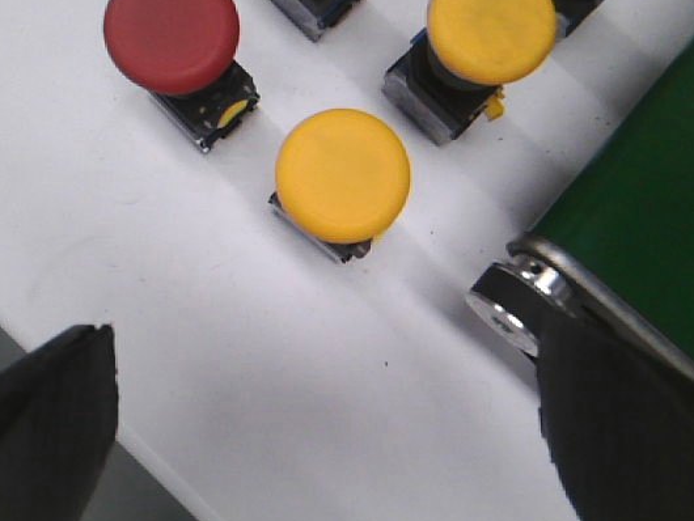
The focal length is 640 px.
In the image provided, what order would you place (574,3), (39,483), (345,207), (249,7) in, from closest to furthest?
(39,483) → (345,207) → (574,3) → (249,7)

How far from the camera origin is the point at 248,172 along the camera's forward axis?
0.824 feet

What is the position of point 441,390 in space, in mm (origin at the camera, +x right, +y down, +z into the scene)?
(36, 49, 251)

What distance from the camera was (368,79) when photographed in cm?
25.8

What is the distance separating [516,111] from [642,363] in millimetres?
191

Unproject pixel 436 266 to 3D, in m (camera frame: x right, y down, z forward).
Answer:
(0.035, 0.002, 0.254)

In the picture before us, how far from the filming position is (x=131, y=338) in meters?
0.242

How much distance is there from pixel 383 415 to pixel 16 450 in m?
0.184

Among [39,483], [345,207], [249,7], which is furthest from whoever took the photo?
[249,7]

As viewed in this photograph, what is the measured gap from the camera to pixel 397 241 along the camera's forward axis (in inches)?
10.00

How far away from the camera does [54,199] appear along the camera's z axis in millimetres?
243

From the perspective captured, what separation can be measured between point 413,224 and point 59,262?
137 mm

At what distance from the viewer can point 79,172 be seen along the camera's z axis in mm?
245

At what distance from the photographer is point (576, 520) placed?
0.828 feet

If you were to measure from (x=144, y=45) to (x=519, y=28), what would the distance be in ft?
0.352

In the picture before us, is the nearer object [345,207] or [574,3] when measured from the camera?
[345,207]

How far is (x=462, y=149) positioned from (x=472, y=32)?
7.8 centimetres

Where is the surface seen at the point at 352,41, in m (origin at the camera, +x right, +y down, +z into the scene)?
(0.002, -0.090, 0.258)

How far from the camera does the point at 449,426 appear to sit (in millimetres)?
251

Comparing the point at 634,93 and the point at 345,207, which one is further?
the point at 634,93

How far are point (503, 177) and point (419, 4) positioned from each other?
0.080 m

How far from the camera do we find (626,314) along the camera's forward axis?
0.187 meters
